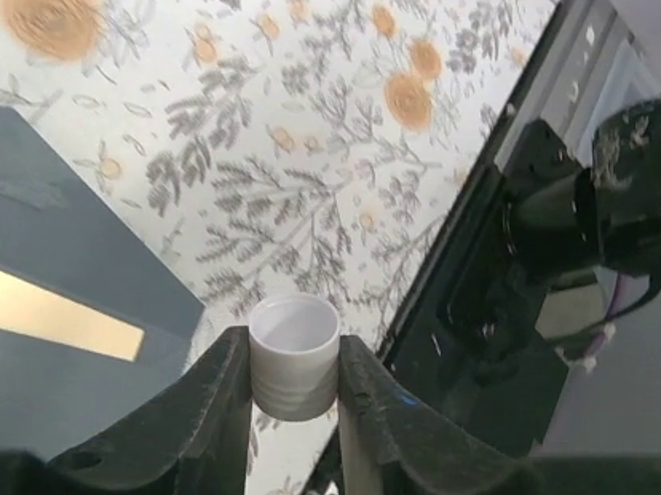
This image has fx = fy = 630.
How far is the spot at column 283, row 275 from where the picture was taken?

12.9 inches

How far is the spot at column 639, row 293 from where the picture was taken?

20.3 inches

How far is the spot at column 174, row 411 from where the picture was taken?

3.6 inches

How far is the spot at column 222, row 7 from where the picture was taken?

13.6 inches

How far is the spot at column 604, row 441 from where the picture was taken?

17.6 inches

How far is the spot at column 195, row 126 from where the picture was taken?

12.5 inches

